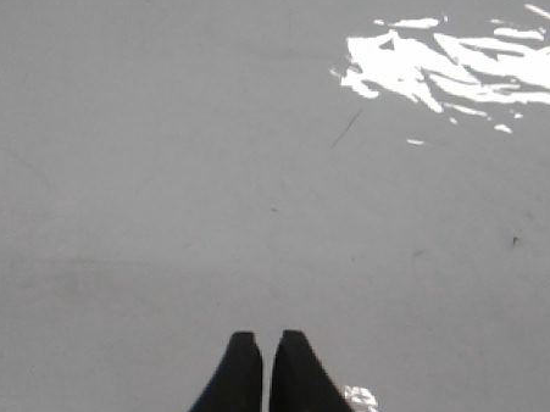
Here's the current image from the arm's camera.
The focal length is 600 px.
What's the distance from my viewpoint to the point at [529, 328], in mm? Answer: About 190 mm
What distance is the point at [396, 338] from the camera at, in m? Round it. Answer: About 0.19 m
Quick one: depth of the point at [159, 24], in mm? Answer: About 212 mm
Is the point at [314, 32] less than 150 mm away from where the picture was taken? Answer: No
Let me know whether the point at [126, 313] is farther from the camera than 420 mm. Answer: No
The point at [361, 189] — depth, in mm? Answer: About 200 mm
